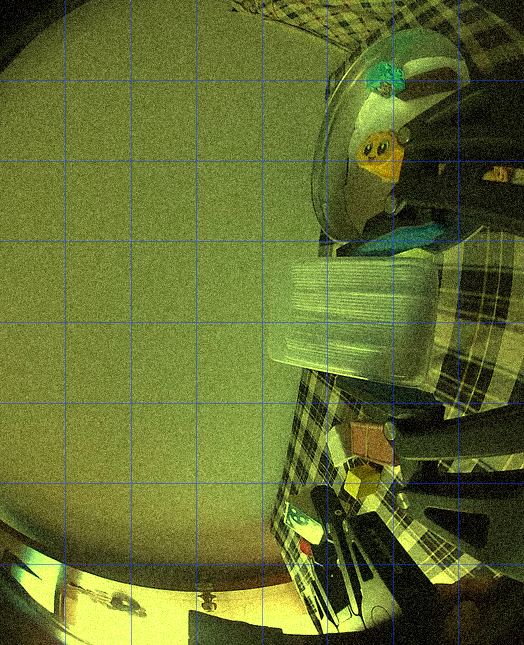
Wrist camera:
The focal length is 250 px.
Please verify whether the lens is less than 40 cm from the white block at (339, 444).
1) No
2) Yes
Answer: 2
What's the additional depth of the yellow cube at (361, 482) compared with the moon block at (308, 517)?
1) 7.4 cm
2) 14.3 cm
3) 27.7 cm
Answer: 1
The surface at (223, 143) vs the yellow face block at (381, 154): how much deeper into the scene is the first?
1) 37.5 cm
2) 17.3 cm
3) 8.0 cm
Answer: 2
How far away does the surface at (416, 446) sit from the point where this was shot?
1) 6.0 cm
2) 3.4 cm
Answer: 1
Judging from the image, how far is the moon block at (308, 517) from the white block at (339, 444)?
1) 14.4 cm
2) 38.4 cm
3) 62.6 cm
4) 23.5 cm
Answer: 1
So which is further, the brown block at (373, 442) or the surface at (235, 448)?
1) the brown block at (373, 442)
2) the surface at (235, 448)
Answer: 2
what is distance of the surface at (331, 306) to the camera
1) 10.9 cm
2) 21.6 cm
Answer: 1
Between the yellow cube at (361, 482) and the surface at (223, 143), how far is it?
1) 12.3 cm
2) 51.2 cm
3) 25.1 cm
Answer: 2
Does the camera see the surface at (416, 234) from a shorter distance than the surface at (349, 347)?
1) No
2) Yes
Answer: 2
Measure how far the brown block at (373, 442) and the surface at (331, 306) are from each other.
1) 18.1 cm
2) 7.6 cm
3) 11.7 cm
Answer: 1
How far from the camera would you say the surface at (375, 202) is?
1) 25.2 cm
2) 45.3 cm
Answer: 1
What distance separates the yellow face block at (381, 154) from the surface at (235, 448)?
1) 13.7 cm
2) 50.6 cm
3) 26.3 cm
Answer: 2
